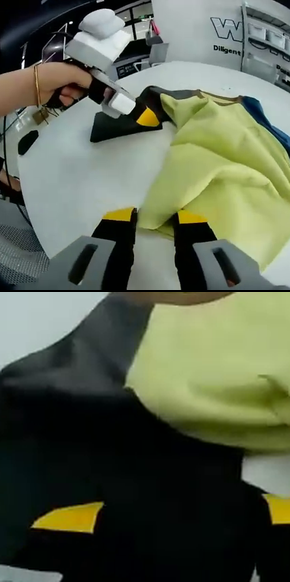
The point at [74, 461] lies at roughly 15 centimeters from the camera.
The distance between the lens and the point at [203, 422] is 13 centimeters.
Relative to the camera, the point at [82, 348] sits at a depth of 17 centimeters.
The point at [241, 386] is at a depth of 13 centimeters.
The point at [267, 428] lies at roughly 13 centimeters from the camera.
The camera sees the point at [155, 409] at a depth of 14 centimeters.
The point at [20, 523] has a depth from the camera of 13 centimeters.
